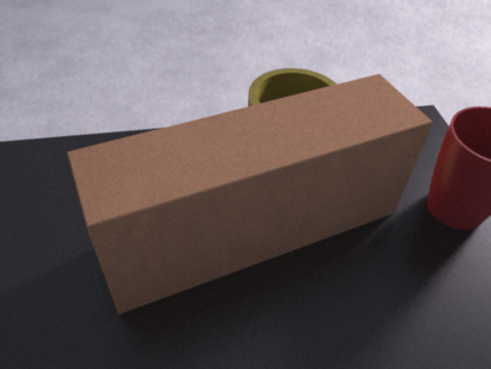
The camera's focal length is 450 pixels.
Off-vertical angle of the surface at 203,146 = 90°
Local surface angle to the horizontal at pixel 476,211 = 82°
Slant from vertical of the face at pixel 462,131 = 4°
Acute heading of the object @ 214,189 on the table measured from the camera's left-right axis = 24°
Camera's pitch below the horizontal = 47°
